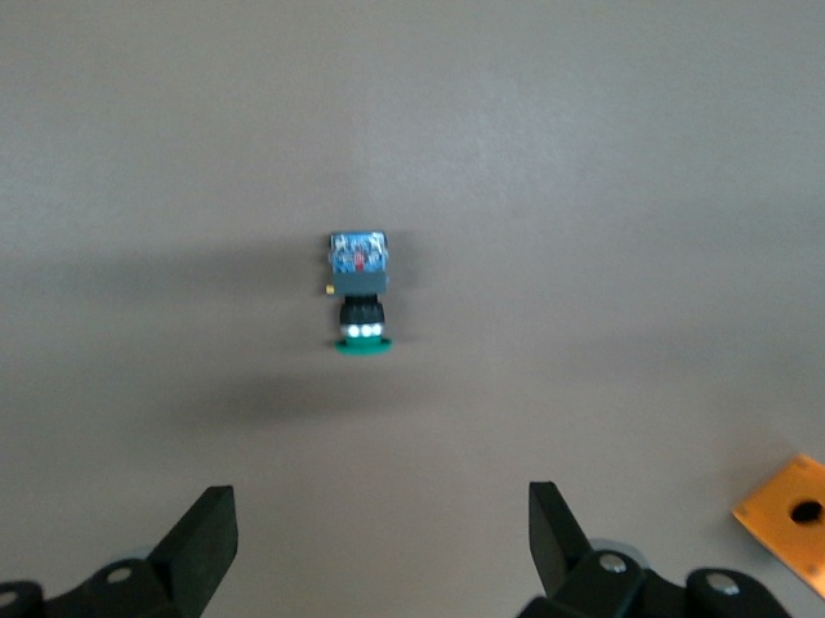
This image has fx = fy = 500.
I need to line up with the button @ [359, 296]. How far sideways? [inches] Reply in plain English.
That's 0.9 inches to the left.
Would lining up on the orange block @ [789, 509] mean heading right?
yes
How far must you still advance to be level with the orange block @ [789, 509]? [inches] Reply in plain English.
Close to 7.1 inches.
Does pointing the jaws straight at the orange block @ [789, 509] require an upward or a downward shift in the gripper camera image? Reply in plain English.
Needs to go down.
the depth at the button @ [359, 296]? [inches] Reply in plain English.
About 12.4 inches.
